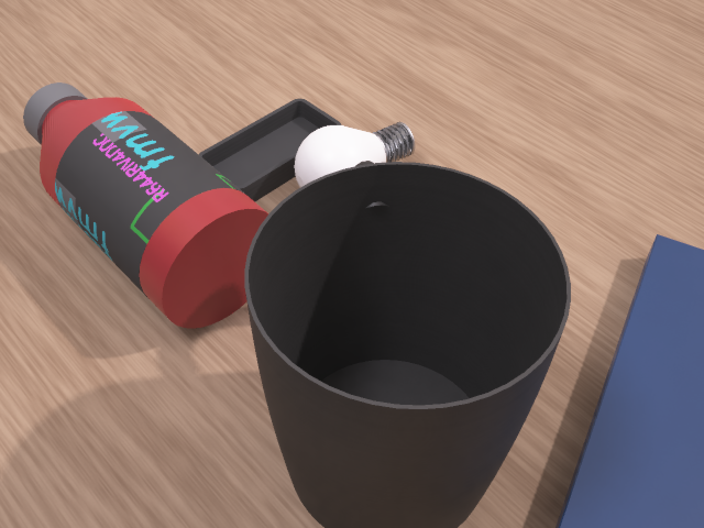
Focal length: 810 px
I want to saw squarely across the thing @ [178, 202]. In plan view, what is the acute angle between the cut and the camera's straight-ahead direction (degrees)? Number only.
47
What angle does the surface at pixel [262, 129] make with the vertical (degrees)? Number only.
1
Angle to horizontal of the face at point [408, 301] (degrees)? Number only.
85
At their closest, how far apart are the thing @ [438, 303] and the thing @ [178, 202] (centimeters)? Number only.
3.2
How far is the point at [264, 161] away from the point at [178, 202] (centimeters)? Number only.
10.3
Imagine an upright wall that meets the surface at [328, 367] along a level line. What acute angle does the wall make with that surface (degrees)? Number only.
8
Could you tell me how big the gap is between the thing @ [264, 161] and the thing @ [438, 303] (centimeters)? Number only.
8.0
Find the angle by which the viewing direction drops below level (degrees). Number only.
48
